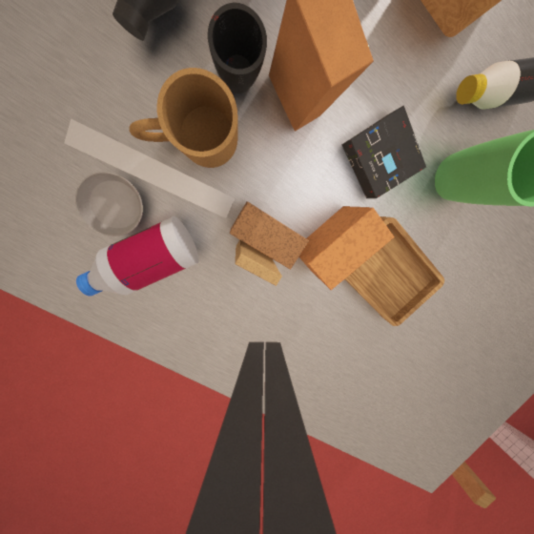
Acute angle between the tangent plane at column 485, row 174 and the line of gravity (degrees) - 1°
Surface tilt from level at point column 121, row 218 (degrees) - 0°
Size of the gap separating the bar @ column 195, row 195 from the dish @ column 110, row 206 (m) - 0.010m
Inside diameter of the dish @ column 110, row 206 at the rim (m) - 0.075m
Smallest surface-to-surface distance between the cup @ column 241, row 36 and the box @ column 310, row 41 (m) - 0.009m
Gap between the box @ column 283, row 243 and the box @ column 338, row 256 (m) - 0.005m
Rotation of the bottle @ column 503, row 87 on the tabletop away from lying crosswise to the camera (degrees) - 9°
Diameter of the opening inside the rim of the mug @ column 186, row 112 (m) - 0.065m
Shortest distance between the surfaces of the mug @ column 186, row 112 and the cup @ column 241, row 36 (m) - 0.014m
